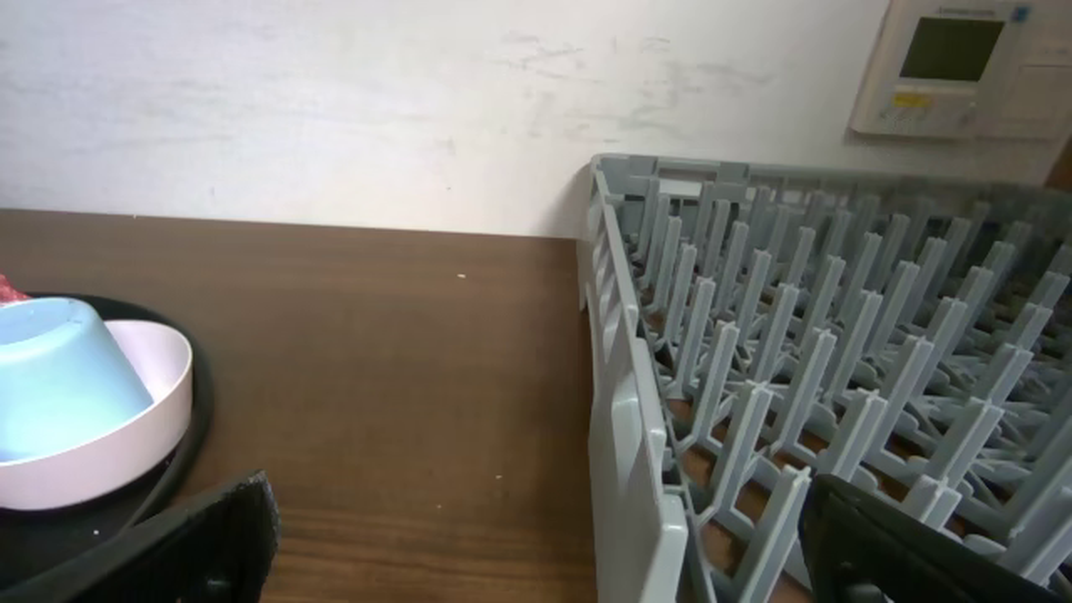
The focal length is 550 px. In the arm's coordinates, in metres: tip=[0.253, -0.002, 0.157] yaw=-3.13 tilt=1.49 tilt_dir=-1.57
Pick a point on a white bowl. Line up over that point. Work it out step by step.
White bowl: at (46, 483)
Where the gripper would land: below the picture
Gap right in the picture: about -0.227 m
Gap up in the picture: about 0.115 m
Picture right, in the arm's axes = (cos(yaw), sin(yaw)) = (cos(-3.13), sin(-3.13)) = (-1.000, -0.012)
Picture up, in the arm's axes = (-sin(yaw), cos(yaw)) = (0.012, -1.000)
Move = gap right * picture right + gap up * picture up = -0.227 * (-1.000, -0.012) + 0.115 * (0.012, -1.000) = (0.228, -0.112) m
Goal = tip + move = (0.253, -0.002) + (0.228, -0.112) = (0.481, -0.114) m
Length of the move = sqrt(0.228^2 + (-0.112)^2) = 0.254 m
Lined up before the move (within 0.02 m)? 0.254 >= 0.02, so no
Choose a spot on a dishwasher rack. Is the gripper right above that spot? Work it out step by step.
Dishwasher rack: at (813, 302)
Where the gripper would land: below the picture
Gap right in the picture: about 0.221 m
Gap up in the picture: about 0.296 m
Picture right, in the arm's axes = (cos(yaw), sin(yaw)) = (cos(-3.13), sin(-3.13)) = (-1.000, -0.012)
Picture up, in the arm's axes = (-sin(yaw), cos(yaw)) = (0.012, -1.000)
Move = gap right * picture right + gap up * picture up = 0.221 * (-1.000, -0.012) + 0.296 * (0.012, -1.000) = (-0.217, -0.299) m
Goal = tip + move = (0.253, -0.002) + (-0.217, -0.299) = (0.036, -0.301) m
Length of the move = sqrt((-0.217)^2 + (-0.299)^2) = 0.369 m
Lined up (within 0.02 m)? 0.369 >= 0.02, so no
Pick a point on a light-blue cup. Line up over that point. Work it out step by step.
Light-blue cup: at (72, 391)
Where the gripper would land: below the picture
Gap right in the picture: about -0.221 m
Gap up in the picture: about 0.142 m
Picture right, in the arm's axes = (cos(yaw), sin(yaw)) = (cos(-3.13), sin(-3.13)) = (-1.000, -0.012)
Picture up, in the arm's axes = (-sin(yaw), cos(yaw)) = (0.012, -1.000)
Move = gap right * picture right + gap up * picture up = -0.221 * (-1.000, -0.012) + 0.142 * (0.012, -1.000) = (0.223, -0.139) m
Goal = tip + move = (0.253, -0.002) + (0.223, -0.139) = (0.476, -0.141) m
Length of the move = sqrt(0.223^2 + (-0.139)^2) = 0.263 m
Lined up before the move (within 0.02 m)? 0.263 >= 0.02, so no
